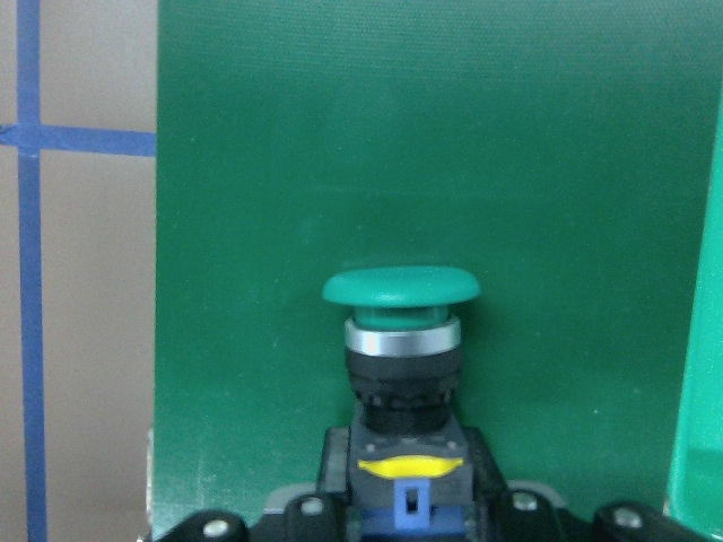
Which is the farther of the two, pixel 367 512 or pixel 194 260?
pixel 194 260

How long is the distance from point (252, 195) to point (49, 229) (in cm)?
13.3

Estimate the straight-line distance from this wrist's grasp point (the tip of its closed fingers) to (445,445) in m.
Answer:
0.04

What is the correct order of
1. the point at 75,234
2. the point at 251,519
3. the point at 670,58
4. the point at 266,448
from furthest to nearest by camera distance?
1. the point at 75,234
2. the point at 266,448
3. the point at 670,58
4. the point at 251,519

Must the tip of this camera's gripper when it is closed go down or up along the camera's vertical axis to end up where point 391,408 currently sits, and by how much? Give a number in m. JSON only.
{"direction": "up", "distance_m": 0.026}

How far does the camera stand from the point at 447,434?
0.13 metres

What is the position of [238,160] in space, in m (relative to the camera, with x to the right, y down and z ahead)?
(-0.036, -0.030, 0.147)

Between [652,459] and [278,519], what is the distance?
106mm

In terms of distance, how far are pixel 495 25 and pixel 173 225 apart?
0.10 meters

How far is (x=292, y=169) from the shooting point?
14.6 cm

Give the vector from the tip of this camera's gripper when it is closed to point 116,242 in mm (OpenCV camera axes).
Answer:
(-119, -71, 66)

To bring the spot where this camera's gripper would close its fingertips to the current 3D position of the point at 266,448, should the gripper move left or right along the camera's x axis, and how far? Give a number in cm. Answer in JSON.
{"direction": "left", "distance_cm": 4.1}

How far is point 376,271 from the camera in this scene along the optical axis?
0.464 feet

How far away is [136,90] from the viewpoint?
217 millimetres

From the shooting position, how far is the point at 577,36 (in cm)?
13.5

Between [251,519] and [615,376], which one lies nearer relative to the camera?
[251,519]

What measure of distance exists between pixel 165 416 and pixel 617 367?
132 mm

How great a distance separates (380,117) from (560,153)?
0.161 ft

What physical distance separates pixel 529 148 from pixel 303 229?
0.07 m

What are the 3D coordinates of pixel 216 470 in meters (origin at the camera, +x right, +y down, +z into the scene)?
(-0.046, 0.062, 0.158)

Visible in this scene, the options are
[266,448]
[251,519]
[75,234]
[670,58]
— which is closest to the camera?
[251,519]

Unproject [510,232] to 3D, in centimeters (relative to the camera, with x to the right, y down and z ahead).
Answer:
(3.9, -1.0, 14.3)

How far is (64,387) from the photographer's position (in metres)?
0.24

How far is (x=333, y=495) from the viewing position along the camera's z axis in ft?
0.38

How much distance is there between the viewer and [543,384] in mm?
147

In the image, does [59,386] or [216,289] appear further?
[59,386]

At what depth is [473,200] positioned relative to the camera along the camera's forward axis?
0.14m
